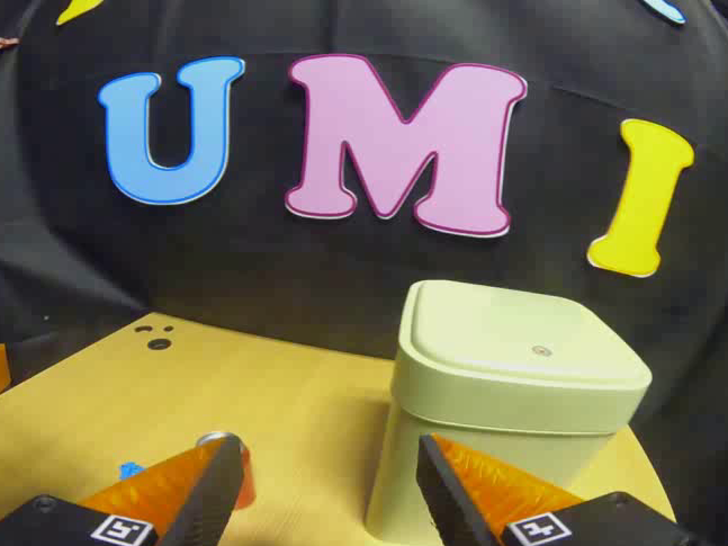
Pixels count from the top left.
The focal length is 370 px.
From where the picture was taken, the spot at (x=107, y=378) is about 54.7 centimeters away.
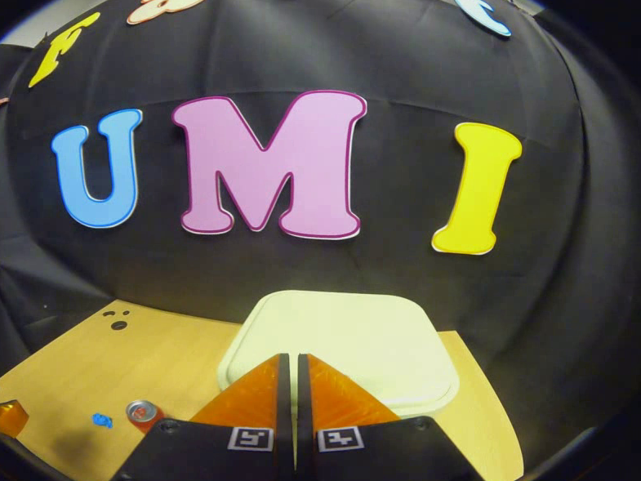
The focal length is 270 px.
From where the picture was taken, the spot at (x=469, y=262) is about 51.9 centimeters away.
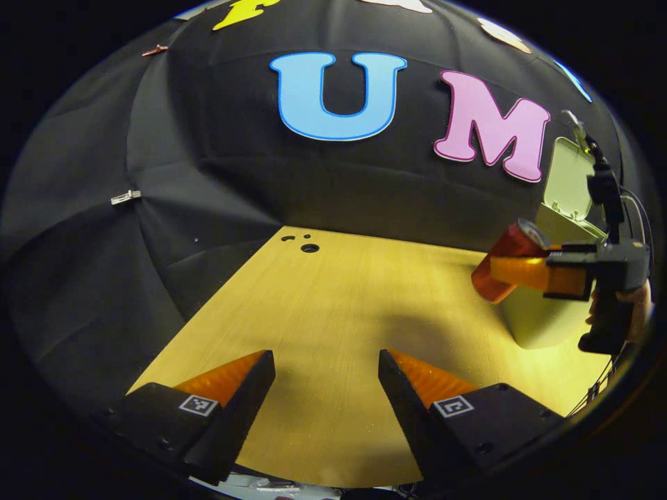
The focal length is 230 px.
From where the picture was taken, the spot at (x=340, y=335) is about 36.5 centimeters away.
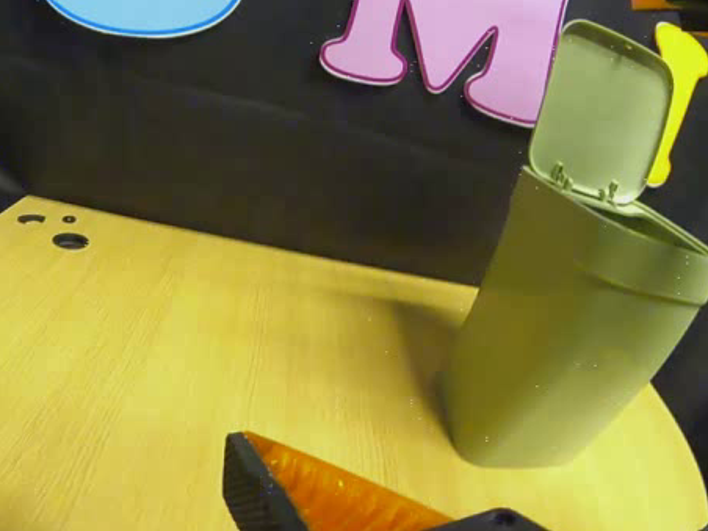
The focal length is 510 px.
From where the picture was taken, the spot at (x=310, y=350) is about 60.2 centimeters away.
